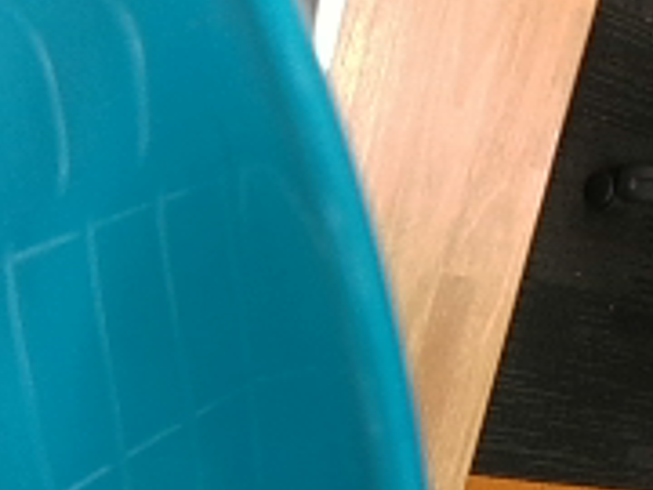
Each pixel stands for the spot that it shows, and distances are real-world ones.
Give me the direct distance from point column 357, row 99 to point column 582, row 161. A rough figure will do. 1.05m.
Point column 451, row 88 to point column 578, row 448, how far? A rough figure will do. 1.18m.
Farther one, point column 582, row 161 or point column 357, row 99? Point column 582, row 161.
Camera distance of point column 404, row 63? A rough figure will do. 0.38m.
depth of point column 393, row 85
A rough figure will do. 0.38m.
Point column 451, row 88 or point column 578, row 448: which one is nearer the camera? Point column 451, row 88.
